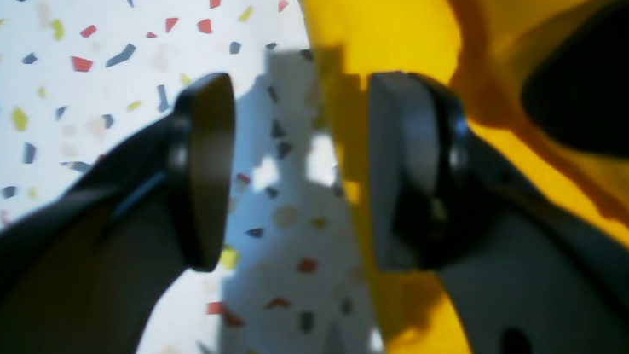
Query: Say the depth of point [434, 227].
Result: 3.5 inches
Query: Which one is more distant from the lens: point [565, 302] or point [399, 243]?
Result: point [399, 243]
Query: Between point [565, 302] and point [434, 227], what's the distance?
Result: 1.2 inches
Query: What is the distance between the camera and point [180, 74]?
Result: 9.1 inches
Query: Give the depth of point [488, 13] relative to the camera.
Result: 7.3 inches
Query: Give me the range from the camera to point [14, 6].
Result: 10.1 inches
